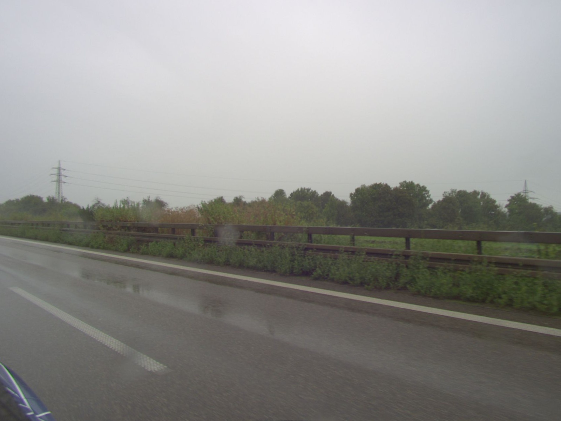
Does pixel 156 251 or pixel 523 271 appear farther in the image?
pixel 156 251

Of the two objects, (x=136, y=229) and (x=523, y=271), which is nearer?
(x=523, y=271)

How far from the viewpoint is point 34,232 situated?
23.5 metres

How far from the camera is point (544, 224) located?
608cm

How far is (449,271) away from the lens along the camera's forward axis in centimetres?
650

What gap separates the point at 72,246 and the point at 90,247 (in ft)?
9.45

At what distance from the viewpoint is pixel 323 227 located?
9.53m

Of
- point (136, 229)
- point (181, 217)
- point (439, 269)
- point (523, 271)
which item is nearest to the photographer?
point (523, 271)

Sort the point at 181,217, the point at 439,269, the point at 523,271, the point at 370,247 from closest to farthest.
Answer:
the point at 523,271 → the point at 439,269 → the point at 370,247 → the point at 181,217

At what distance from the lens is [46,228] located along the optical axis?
22372 millimetres

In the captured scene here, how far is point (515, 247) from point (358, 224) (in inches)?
139

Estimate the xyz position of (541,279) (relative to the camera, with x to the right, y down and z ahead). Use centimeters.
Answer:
(423, 109, 553)

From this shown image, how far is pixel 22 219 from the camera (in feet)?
98.5

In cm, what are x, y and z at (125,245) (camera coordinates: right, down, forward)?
(-633, 139, 1454)

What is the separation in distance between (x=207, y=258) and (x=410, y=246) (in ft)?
19.1

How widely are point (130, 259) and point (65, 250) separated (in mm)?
6219

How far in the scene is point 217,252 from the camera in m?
10.5

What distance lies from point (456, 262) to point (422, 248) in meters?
1.01

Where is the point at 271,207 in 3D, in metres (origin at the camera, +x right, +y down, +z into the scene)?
(-0.25, -0.08, 10.32)

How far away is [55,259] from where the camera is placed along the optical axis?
490 inches

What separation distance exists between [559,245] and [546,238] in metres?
1.17

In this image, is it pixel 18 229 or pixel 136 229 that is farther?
pixel 18 229

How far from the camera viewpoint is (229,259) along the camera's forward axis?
1025 centimetres
